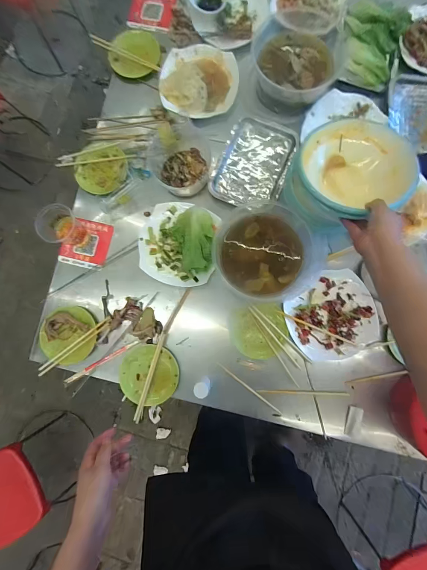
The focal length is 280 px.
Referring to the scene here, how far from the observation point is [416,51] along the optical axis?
727 millimetres

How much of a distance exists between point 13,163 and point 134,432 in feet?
4.549

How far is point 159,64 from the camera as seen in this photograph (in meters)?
0.757

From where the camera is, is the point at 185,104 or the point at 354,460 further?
the point at 354,460

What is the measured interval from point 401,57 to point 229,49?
45.7 centimetres

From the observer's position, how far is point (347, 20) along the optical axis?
72.6 cm

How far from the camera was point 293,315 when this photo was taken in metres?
0.687

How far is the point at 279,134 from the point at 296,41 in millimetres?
209

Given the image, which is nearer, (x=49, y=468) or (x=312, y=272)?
(x=312, y=272)

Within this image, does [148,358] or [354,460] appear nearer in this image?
[148,358]

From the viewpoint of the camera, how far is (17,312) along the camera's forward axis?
135.8 cm

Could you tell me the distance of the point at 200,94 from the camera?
0.726 m

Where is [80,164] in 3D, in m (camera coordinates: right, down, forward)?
(-0.354, -0.321, 0.738)

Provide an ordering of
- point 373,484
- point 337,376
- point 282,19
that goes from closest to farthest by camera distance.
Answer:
point 337,376 < point 282,19 < point 373,484

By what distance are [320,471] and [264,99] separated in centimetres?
134.5

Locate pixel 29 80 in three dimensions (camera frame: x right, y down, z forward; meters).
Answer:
(-0.867, -0.962, 1.304)

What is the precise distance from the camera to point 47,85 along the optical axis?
1.287 m

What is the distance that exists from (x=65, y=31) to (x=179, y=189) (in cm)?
118.2

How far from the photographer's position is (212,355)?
2.540 ft

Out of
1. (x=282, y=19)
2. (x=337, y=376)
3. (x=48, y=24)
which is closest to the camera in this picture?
(x=337, y=376)

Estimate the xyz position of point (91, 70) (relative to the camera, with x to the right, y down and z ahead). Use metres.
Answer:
(-0.585, -1.026, 1.322)

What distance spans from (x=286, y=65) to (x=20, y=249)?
1.331m

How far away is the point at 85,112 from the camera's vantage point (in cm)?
133.1
